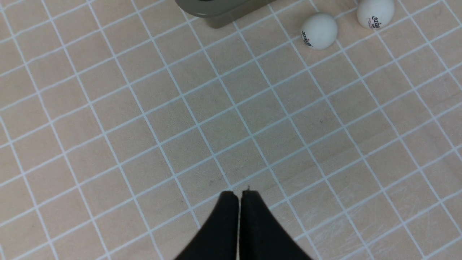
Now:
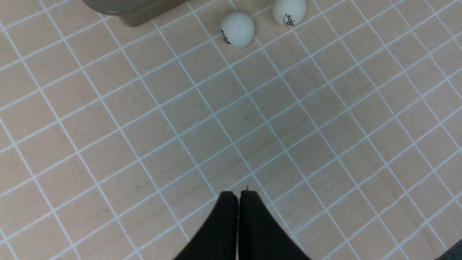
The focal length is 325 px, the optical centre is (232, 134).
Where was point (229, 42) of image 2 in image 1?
[309, 44]
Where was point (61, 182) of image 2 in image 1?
[143, 171]
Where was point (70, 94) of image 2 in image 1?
[155, 90]
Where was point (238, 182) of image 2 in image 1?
[309, 186]
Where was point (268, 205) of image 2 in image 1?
[341, 213]
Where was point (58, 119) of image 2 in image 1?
[143, 113]
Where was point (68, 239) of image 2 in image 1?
[145, 225]
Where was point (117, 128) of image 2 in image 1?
[195, 124]
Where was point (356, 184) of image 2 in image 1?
[439, 199]
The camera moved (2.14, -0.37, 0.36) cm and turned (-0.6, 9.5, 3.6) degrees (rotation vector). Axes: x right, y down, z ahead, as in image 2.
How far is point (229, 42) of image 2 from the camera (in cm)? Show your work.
Same point in image 1: (309, 44)
Lens distortion: small
With the camera's turn undone = (309, 44) rotated by (0.6, -9.5, -3.6) degrees = (248, 40)
Parallax in x = 248 − 229 = 19 px
Pixels from centre = 248 − 232 = 16 px
Depth = (focal length × move right − pixels from centre × move ahead) / parallax = (325 × 2.14 − 16 × 0.36) / 19 = (695.5 − 5.76) / 19 = 689.74 / 19 = 36.3 cm
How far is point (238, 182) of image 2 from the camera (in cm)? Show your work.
Same point in image 1: (309, 186)
Lens distortion: small
With the camera's turn undone = (309, 186) rotated by (0.6, -9.5, -3.6) degrees = (257, 178)
Parallax in x = 257 − 238 = 19 px
Pixels from centre = 257 − 232 = 25 px
Depth = (focal length × move right − pixels from centre × move ahead) / parallax = (325 × 2.14 − 25 × 0.36) / 19 = (695.5 − 9) / 19 = 686.5 / 19 = 36.1 cm
